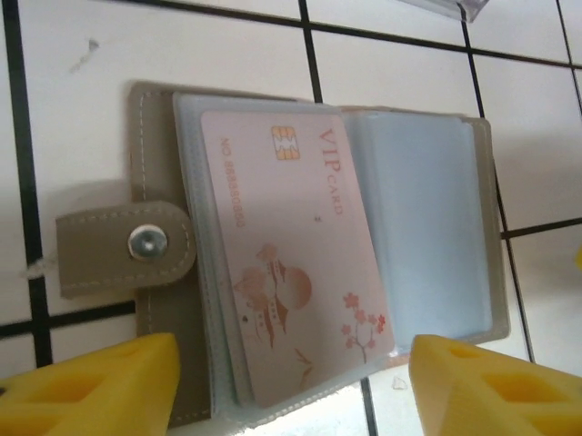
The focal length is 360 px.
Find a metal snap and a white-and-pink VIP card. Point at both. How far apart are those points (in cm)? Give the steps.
Metal snap: at (148, 240), depth ≈ 9.6 cm
White-and-pink VIP card: at (310, 297), depth ≈ 11.5 cm
Offset across the image ≈ 4.8 cm
Depth offset = 11.5 − 9.6 = 1.9 cm
Straight-line distance = √(offset across the image² + depth offset²) = √(4.8² + 1.9²) = 5.2 cm
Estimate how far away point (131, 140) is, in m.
0.111
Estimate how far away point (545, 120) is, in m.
0.212
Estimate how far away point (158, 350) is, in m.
0.084
